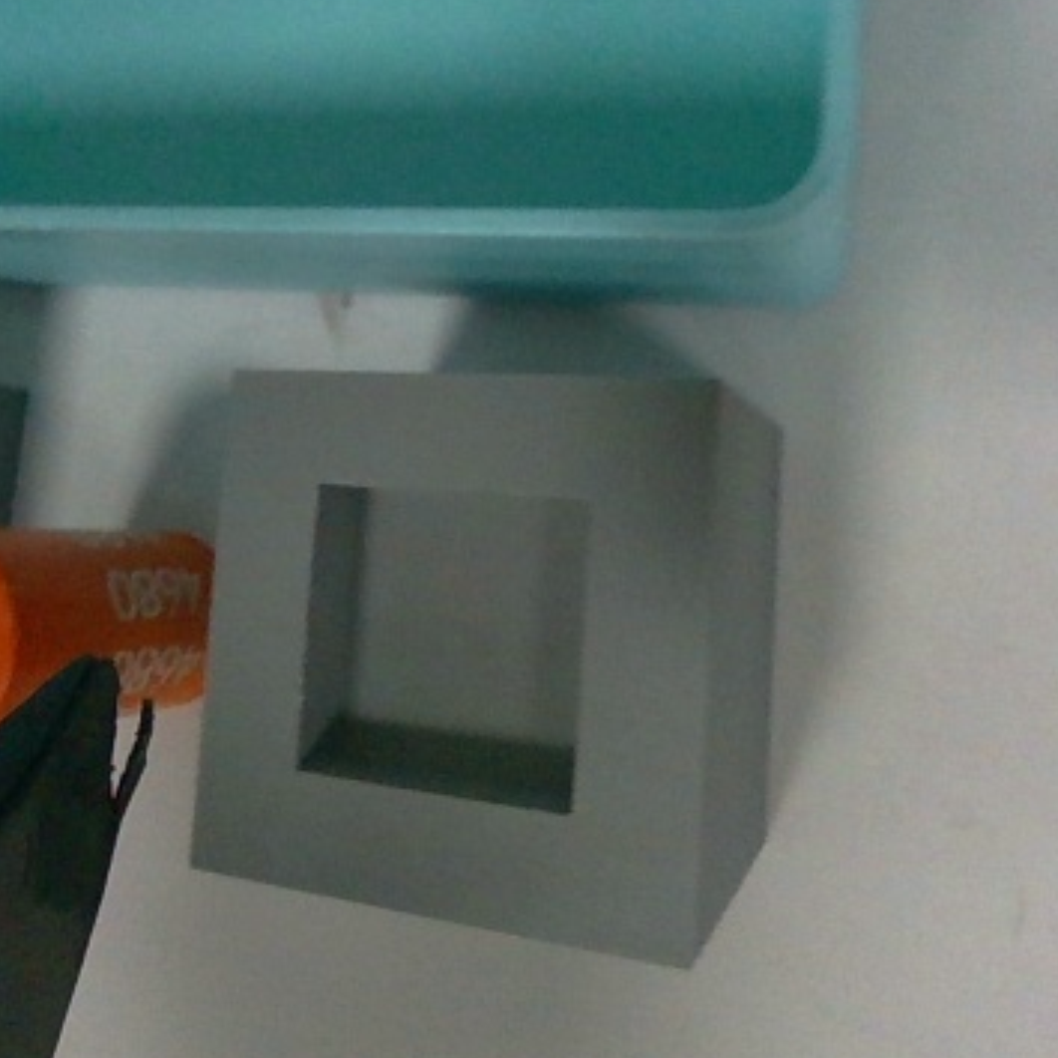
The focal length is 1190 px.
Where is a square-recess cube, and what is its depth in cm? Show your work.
Pixel: (485, 835)
Opposite edges: (472, 923), (515, 378)
Span in the image = √((515 - 472)² + (923 - 378)²) = 547 px
Real span ≈ 8.7 cm
Distance from the camera = focal length × real span / span in the image = 1190 × 8.7 / 547 = 18.9 cm
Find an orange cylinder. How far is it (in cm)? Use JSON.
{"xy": [10, 629], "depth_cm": 23.4}
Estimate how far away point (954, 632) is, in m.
0.245
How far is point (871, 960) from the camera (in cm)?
24.3
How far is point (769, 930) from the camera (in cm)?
25.1
